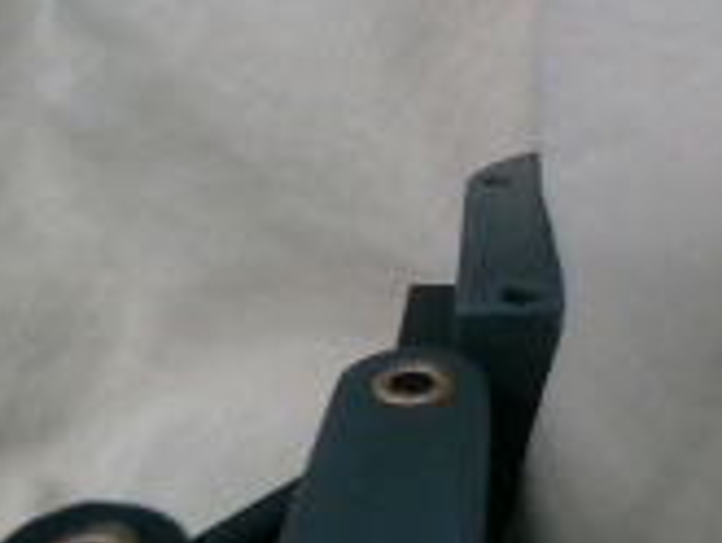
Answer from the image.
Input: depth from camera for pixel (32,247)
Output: 174 millimetres
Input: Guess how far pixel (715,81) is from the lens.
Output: 76 millimetres
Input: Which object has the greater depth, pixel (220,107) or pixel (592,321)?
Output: Pixel (220,107)
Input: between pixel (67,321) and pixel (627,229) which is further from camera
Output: Pixel (67,321)
